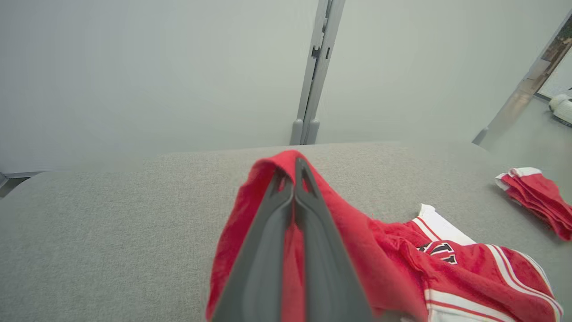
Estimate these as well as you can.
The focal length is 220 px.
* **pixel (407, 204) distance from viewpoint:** 0.367 meters
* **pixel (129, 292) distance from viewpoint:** 0.216 meters
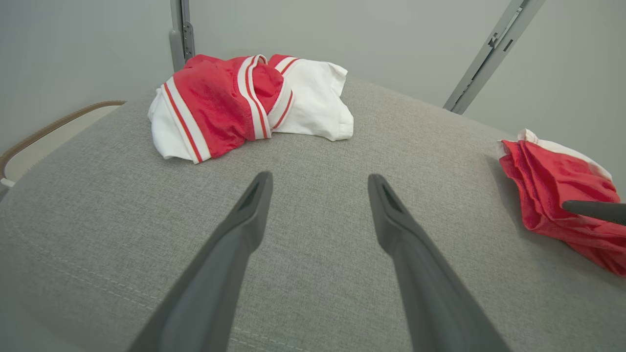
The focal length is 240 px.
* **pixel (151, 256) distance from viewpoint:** 0.183 meters
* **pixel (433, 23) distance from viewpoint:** 0.699 meters
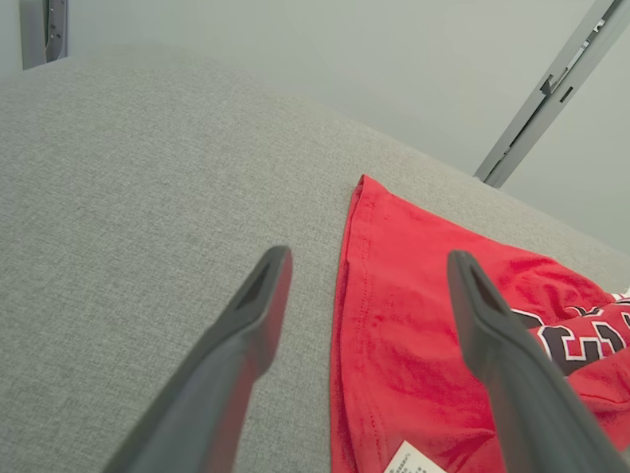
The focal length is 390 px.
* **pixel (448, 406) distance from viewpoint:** 0.223 meters
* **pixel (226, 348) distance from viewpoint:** 0.076 meters
